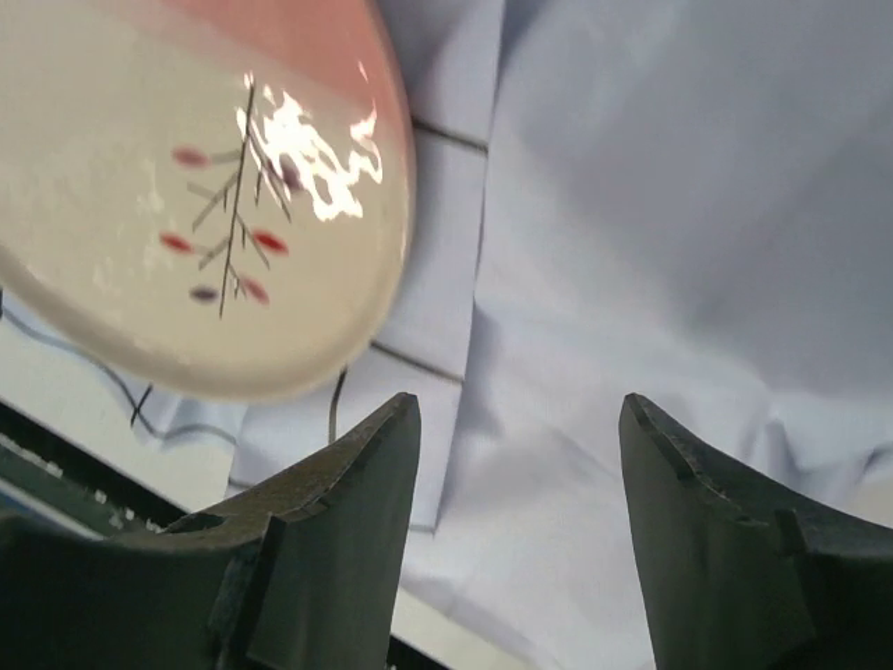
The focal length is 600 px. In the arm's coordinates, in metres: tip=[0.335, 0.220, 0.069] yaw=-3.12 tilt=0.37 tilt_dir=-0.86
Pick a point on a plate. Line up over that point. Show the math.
Plate: at (175, 154)
Going straight down, the gripper lands at: (563, 292)
Error right in the picture ≈ -0.130 m
Error up in the picture ≈ 0.036 m
Picture right, in the arm's axes = (cos(yaw), sin(yaw)) = (cos(-3.12), sin(-3.12)) = (-1.000, -0.022)
Picture up, in the arm's axes = (-sin(yaw), cos(yaw)) = (0.022, -1.000)
Move = error right · picture right + error up · picture up = -0.130 · (-1.000, -0.022) + 0.036 · (0.022, -1.000) = (0.131, -0.033) m
Target = tip + move = (0.335, 0.220) + (0.131, -0.033) = (0.466, 0.187) m
Length of the move = √(0.131² + (-0.033)²) = 0.135 m
Lined up before moving (within 0.02 m)? 0.135 ≥ 0.02, so no
